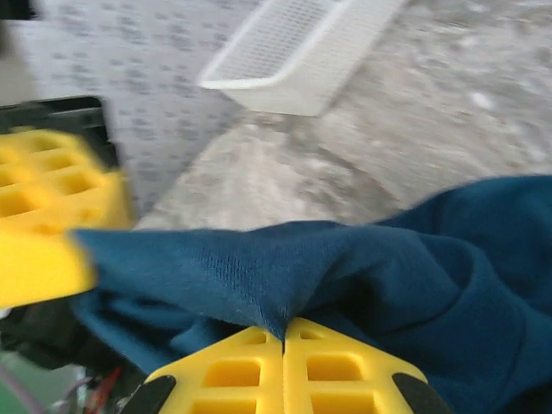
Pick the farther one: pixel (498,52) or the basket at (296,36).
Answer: basket at (296,36)
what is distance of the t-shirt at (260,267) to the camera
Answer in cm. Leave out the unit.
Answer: 8.6
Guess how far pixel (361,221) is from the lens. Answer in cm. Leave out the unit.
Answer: 35.6
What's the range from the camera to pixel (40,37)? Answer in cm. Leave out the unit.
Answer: 54.7
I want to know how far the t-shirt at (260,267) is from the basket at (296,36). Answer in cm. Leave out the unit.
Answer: 68.5
